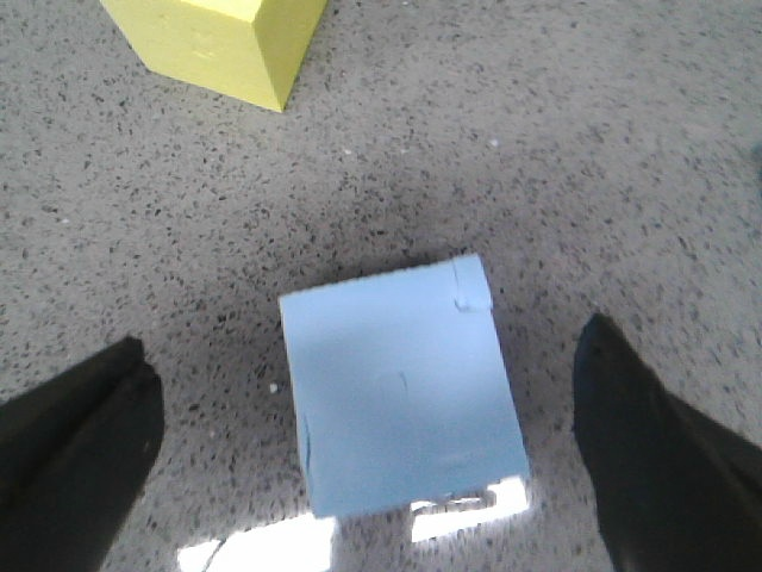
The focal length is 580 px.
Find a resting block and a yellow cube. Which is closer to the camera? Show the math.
Resting block: at (406, 416), depth ≈ 16.1 cm
Yellow cube: at (239, 48), depth ≈ 20.6 cm
Compare the depths: 16.1 < 20.6
Closer to the camera: resting block
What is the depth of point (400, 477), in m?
0.158
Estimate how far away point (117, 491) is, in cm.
8.4
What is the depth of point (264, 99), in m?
0.238
